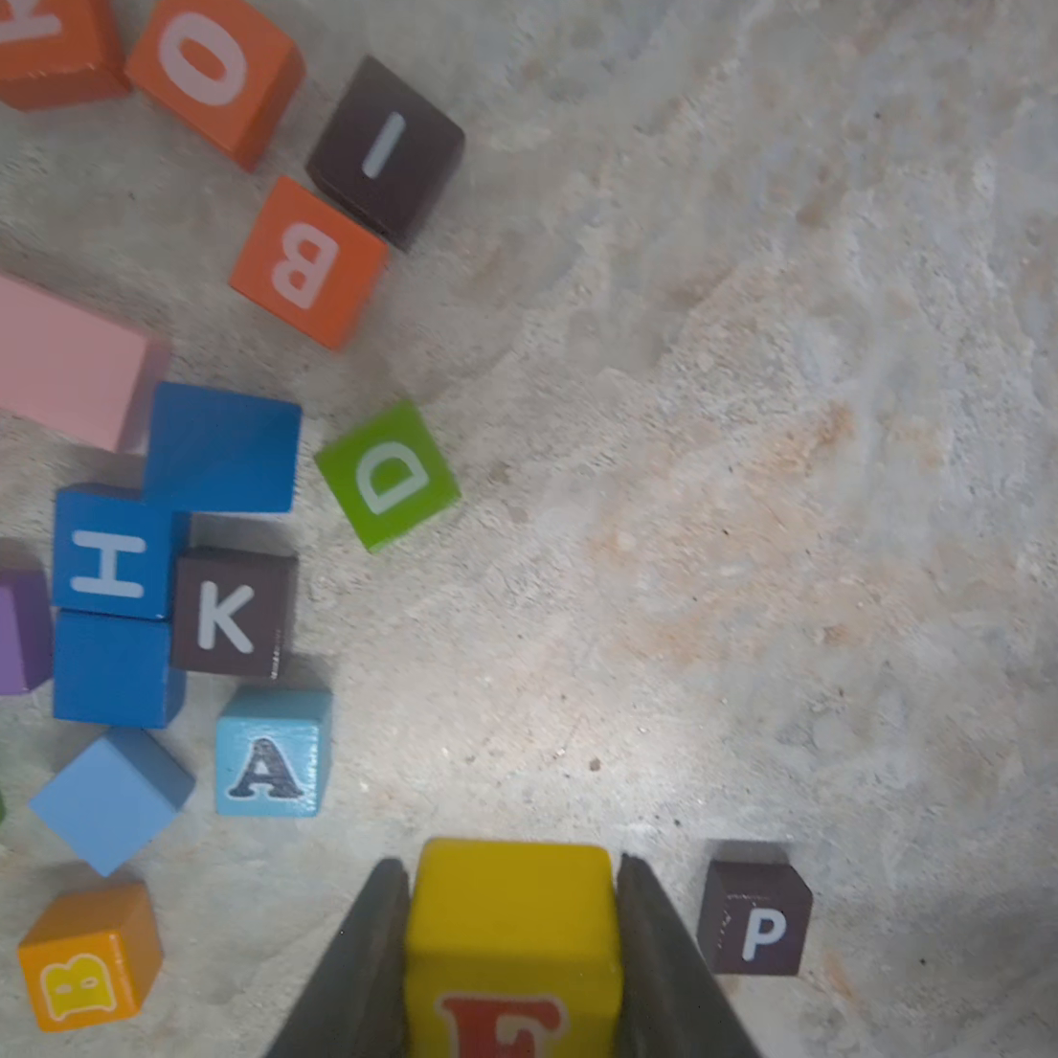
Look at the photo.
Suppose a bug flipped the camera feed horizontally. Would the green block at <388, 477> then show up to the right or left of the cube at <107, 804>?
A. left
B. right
A
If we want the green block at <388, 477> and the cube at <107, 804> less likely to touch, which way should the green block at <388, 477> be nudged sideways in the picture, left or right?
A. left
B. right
B
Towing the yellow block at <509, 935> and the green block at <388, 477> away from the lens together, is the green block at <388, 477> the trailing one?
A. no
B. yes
A
